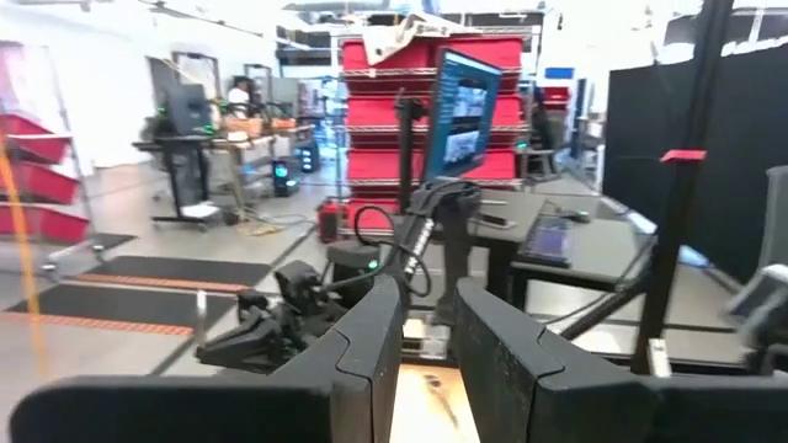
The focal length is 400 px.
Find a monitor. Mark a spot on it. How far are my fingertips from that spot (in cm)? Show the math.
Where the fingertips would meet: pixel (434, 295), depth ≈ 11.0 cm
Monitor: pixel (187, 102), depth ≈ 375.4 cm
Ahead = object depth − fingertip depth = 375.4 − 11.0 = 364.4 cm
Right of the fingertips ≈ -199.5 cm
Down from the fingertips ≈ -118.3 cm
Total distance = √(ahead² + right² + down²) = √(364.4² + (-199.5)² + (-118.3)²) = 432.0 cm
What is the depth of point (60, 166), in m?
2.974
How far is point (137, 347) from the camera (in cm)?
217.2
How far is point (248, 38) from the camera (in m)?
5.075
